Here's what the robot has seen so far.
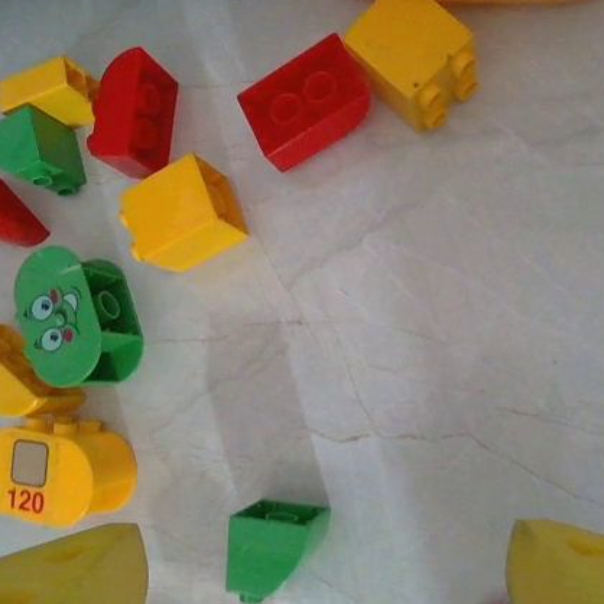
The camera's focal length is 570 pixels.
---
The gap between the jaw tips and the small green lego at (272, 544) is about 12.3 centimetres.
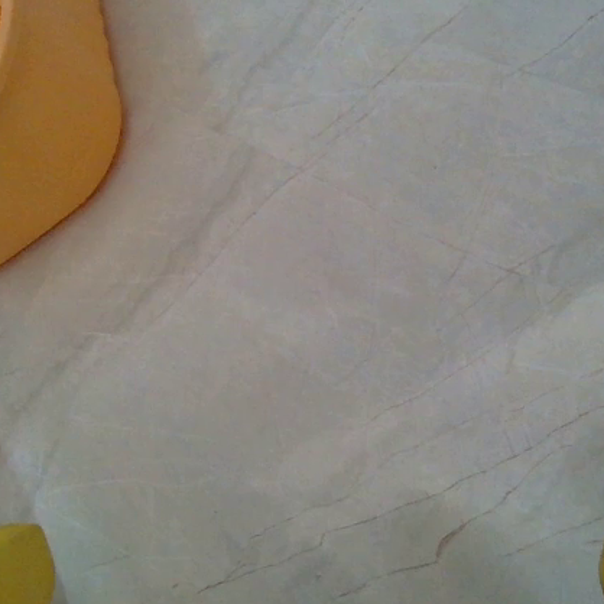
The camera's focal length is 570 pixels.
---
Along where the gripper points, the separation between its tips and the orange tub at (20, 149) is 14.5 centimetres.
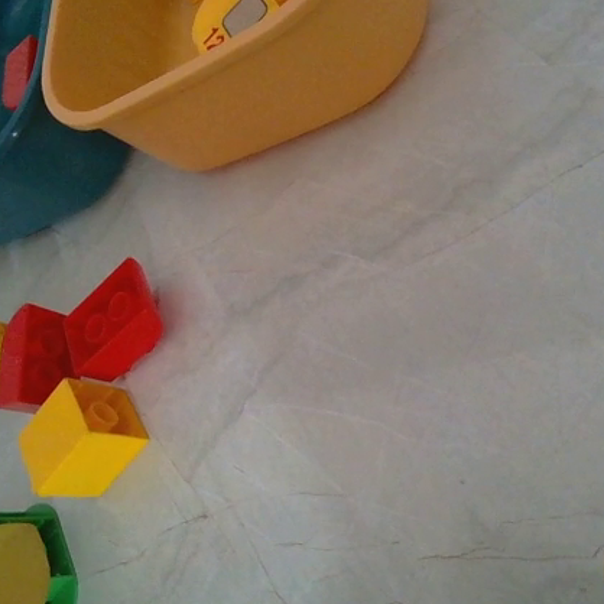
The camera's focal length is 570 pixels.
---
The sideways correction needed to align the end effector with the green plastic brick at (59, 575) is 11.3 centimetres to the left.
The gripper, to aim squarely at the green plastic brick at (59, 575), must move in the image down.
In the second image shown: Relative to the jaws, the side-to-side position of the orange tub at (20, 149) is 10.9 centimetres to the left.
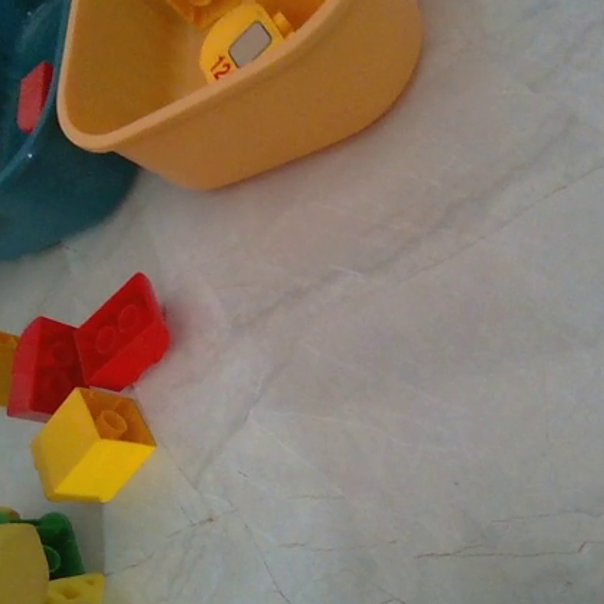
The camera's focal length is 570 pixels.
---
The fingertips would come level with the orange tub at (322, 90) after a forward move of 15.7 centimetres.
